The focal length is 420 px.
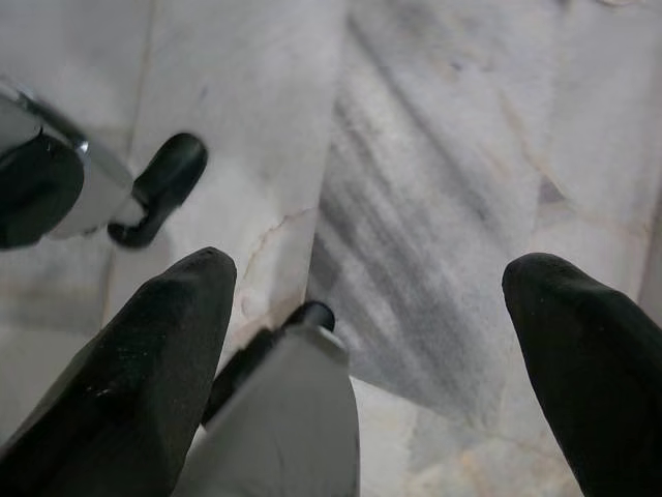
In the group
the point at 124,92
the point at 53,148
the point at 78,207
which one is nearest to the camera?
the point at 53,148

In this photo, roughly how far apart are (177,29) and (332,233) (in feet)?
1.237

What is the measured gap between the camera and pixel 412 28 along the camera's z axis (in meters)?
0.624

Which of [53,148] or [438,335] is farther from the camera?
[438,335]

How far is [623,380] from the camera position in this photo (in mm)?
62

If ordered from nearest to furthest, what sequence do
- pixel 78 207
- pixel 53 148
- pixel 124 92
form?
pixel 53 148 < pixel 78 207 < pixel 124 92

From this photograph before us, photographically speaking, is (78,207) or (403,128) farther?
(403,128)

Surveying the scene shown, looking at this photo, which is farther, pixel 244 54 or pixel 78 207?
pixel 244 54

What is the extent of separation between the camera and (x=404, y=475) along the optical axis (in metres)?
0.640

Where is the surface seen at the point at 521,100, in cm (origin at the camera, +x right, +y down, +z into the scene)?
(28.9, -21.6, 62.8)

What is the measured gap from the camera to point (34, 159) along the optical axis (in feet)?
0.884

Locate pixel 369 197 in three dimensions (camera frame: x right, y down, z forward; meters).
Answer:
(0.059, -0.071, 0.631)

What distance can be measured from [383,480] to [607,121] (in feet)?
2.116

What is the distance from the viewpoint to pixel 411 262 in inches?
24.91

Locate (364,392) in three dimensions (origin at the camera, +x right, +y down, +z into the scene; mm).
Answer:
(52, 225, 636)

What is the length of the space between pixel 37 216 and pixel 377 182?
0.444 metres

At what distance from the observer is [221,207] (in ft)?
2.060

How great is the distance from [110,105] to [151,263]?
0.242 m

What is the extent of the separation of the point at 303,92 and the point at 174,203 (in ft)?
0.814

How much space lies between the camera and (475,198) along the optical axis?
632 millimetres

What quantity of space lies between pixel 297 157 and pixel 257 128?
0.074m

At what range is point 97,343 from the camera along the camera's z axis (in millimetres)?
62

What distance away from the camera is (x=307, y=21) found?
62.1 centimetres
